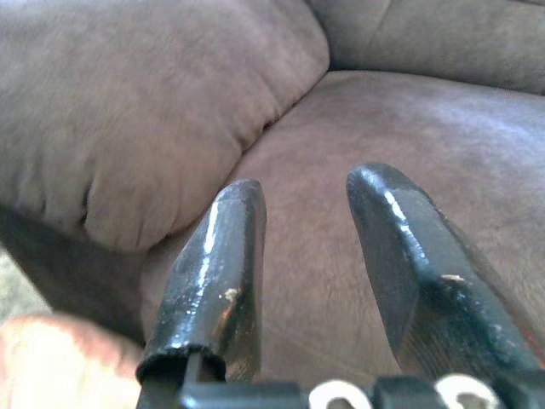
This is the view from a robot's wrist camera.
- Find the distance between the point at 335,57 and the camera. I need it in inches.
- Estimated at 23.5 in.
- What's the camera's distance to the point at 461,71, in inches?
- 21.4 in, roughly.
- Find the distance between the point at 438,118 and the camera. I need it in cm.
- Close to 37.7 cm.
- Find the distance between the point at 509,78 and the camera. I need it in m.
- Depth: 0.529 m.
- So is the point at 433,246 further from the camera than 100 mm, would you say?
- No.
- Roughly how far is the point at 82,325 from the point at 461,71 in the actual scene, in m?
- About 0.624 m apart.
